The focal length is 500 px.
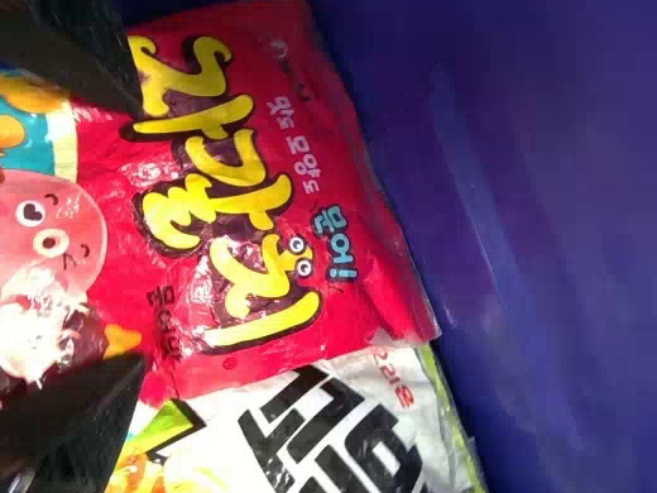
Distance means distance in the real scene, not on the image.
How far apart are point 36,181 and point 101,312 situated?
5.2cm

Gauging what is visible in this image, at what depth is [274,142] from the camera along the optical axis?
20.8cm

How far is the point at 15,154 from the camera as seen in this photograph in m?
0.17

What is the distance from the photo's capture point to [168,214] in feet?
0.62

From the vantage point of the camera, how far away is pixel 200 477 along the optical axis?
20.8 centimetres

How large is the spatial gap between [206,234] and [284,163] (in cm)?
4.4

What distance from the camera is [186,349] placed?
0.628 ft

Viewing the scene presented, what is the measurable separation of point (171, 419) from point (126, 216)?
91mm

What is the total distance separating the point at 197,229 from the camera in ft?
0.64

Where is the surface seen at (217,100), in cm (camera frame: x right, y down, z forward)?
(-4.5, -6.0, 20.3)

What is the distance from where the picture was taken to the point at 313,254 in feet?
0.69

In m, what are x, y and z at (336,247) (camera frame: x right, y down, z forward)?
(0.004, 0.000, 0.215)

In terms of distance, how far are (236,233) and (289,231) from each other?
0.072ft

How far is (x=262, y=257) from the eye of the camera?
203 millimetres
